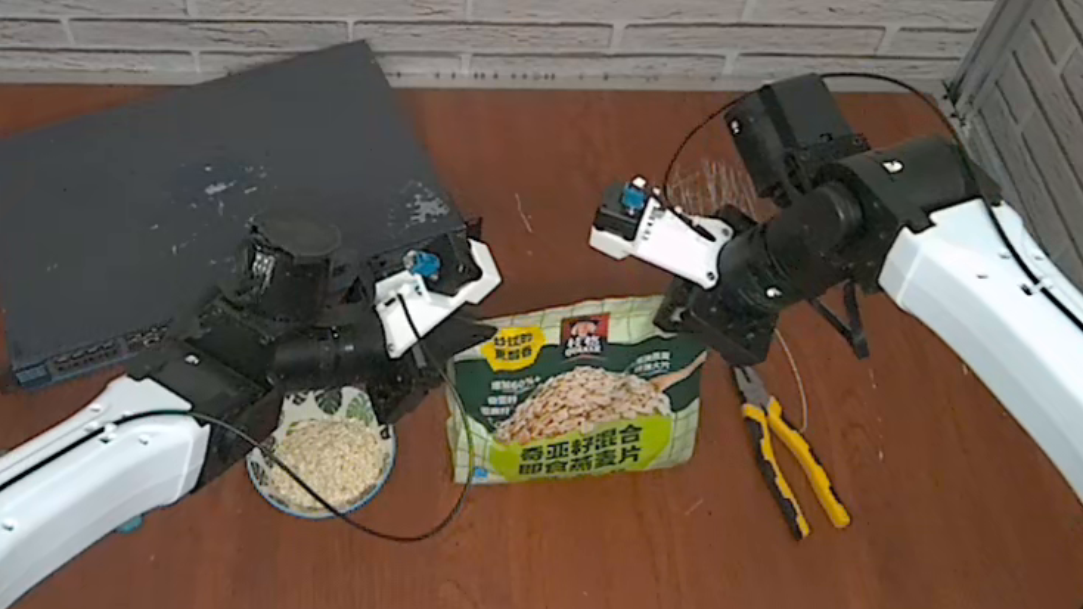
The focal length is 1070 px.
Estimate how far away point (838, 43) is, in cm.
122.6
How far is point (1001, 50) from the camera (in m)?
1.19
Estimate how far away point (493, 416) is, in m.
0.84
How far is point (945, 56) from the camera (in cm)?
124.3
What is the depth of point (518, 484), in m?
0.91
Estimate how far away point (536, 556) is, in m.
0.89
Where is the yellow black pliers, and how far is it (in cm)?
(766, 418), 95.4 cm
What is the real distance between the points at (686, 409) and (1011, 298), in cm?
38.2
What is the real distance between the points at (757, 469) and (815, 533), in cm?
6.7
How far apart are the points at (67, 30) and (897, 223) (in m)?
0.94
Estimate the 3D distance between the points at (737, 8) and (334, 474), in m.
0.69
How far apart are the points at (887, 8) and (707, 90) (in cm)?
21.2
